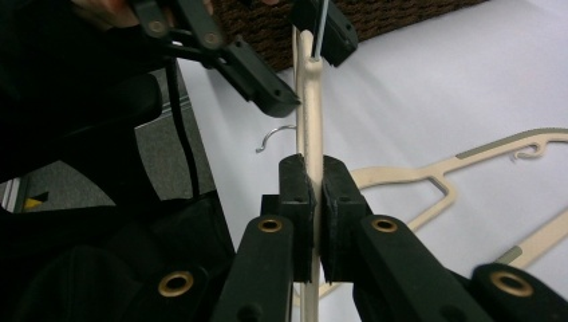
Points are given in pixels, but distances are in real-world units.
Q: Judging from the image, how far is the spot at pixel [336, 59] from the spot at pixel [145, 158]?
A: Approximately 124.3 cm.
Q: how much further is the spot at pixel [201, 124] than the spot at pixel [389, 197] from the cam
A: Approximately 8.0 cm.
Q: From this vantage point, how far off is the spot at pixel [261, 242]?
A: Approximately 6.6 cm.
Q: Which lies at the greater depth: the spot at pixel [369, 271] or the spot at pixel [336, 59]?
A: The spot at pixel [336, 59].
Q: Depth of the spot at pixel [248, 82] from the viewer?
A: Approximately 14.0 cm.
